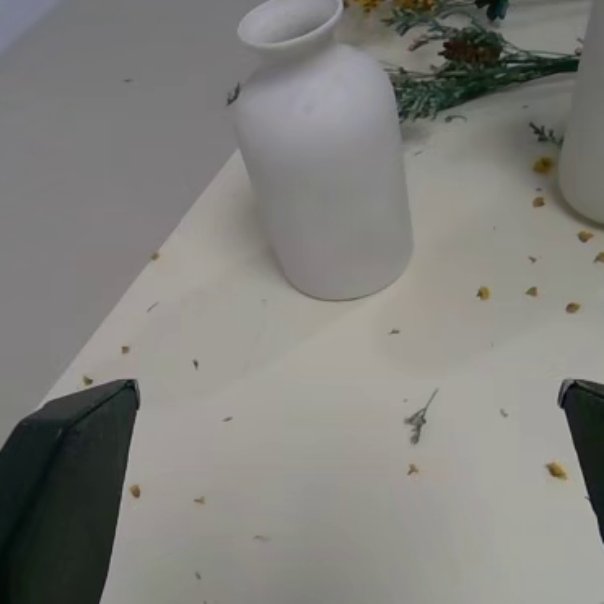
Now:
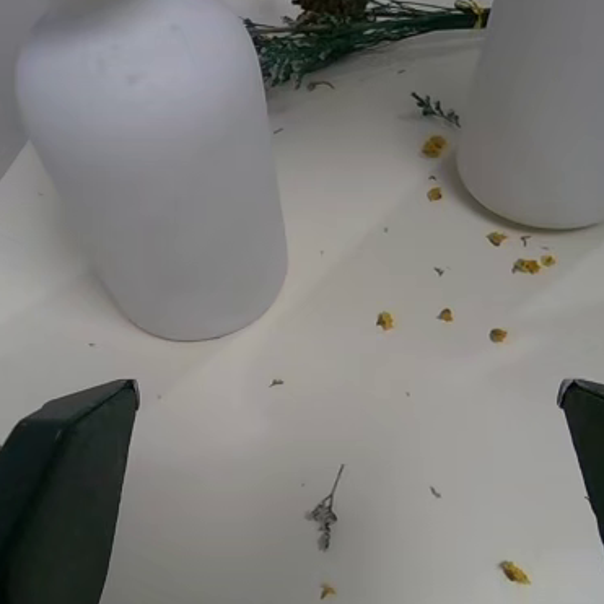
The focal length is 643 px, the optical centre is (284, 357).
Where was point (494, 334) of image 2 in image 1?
[569, 307]
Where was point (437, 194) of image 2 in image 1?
[540, 202]
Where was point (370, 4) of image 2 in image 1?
[502, 53]
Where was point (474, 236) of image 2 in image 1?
[566, 234]
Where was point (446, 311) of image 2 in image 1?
[533, 289]
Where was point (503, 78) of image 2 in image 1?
[587, 109]
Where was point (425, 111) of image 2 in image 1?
[540, 138]
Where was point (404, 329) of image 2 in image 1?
[497, 300]
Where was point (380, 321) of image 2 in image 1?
[479, 293]
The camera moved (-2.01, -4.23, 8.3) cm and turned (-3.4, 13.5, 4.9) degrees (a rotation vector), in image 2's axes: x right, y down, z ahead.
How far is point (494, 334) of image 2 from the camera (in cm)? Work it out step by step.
Match in image 1: (569, 307)
Lens distortion: small
Corrected for the turn = (569, 307) rotated by (3.4, -13.5, -4.9) degrees = (397, 257)
Parallax in x = 397 - 494 = -97 px
Pixels from centre = 397 - 284 = 113 px
Depth = (focal length * move right - pixels from centre * move ahead) / parallax = (643 * (-2.01) - 113 * 8.3) / (-97) = (-1292.43 - 937.9) / (-97) = -2230.33 / (-97) = 23.0 cm
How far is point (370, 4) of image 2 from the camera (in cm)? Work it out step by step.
Match in image 1: (502, 53)
Lens distortion: too large to triangulate
Depth: about 33.2 cm
